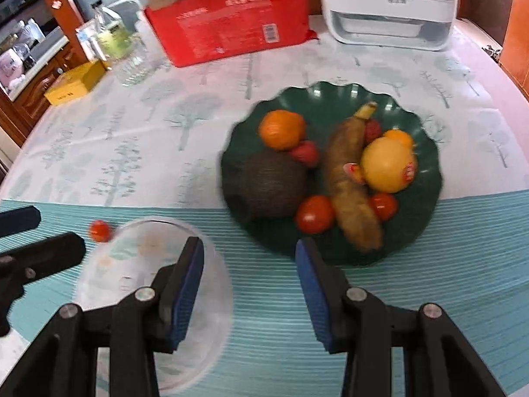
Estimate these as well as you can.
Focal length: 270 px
**To move the yellow lemon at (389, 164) away from the middle of the image, do I slide it right or left?**
Right.

**If you read the photo like a line of Hebrew text, does the yellow lemon come before or after the middle?**
Before.

